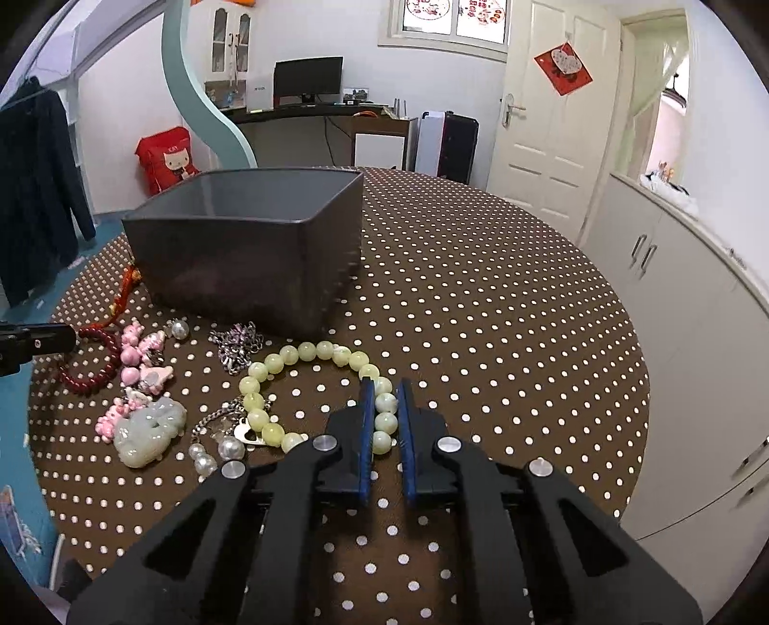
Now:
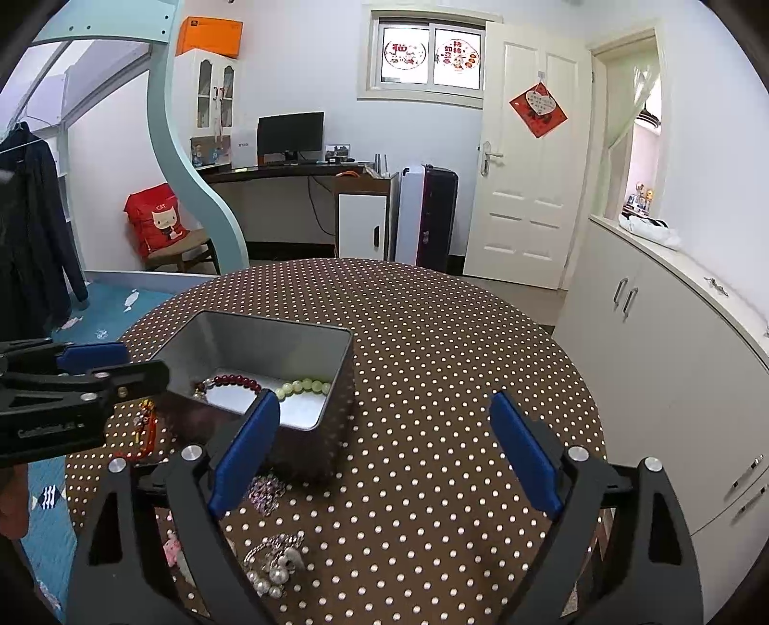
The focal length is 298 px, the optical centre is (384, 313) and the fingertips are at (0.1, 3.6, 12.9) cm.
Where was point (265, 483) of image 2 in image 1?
[239, 332]
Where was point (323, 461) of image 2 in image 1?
[315, 307]
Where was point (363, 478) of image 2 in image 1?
[362, 334]
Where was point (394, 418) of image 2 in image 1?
[402, 287]
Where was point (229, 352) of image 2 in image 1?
[227, 216]
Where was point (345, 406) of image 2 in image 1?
[346, 267]
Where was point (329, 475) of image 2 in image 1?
[320, 330]
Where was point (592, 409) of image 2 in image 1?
[626, 323]
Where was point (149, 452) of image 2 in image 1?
[120, 314]
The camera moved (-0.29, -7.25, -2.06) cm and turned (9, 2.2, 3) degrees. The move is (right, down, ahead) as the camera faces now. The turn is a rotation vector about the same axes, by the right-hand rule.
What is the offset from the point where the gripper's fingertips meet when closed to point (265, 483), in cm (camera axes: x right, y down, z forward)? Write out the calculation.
In image 1: (239, 332)
Lens distortion: too large to triangulate
Depth by eye: about 16.6 cm
Right of the camera: about -8.1 cm
Down from the camera: about 11.5 cm
From the fingertips = (right, down, depth) - fingertips = (-8.1, 11.5, 16.6) - (0.1, 3.6, 12.9) = (-8.2, 7.9, 3.7) cm
If I closed now, would that point be between the fingertips? no
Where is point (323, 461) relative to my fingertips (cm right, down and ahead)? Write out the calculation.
In image 1: (315, 307)
Lens distortion: too large to triangulate
Depth by eye: about 16.0 cm
Right of the camera: about -3.7 cm
Down from the camera: about 8.9 cm
From the fingertips = (right, down, depth) - fingertips = (-3.7, 8.9, 16.0) - (0.1, 3.6, 12.9) = (-3.8, 5.3, 3.1) cm
If I closed now, would that point be between the fingertips? no
